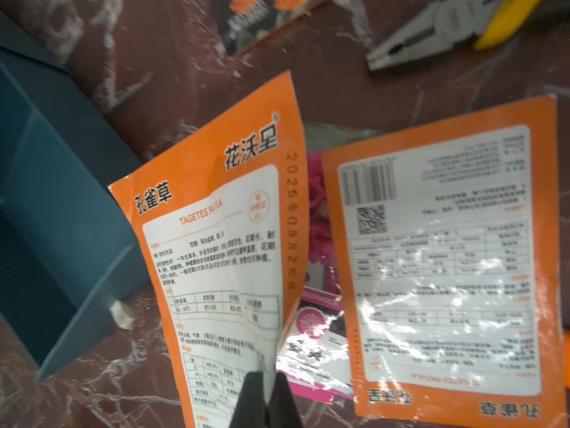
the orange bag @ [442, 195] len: 177 mm
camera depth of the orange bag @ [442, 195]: 154 mm
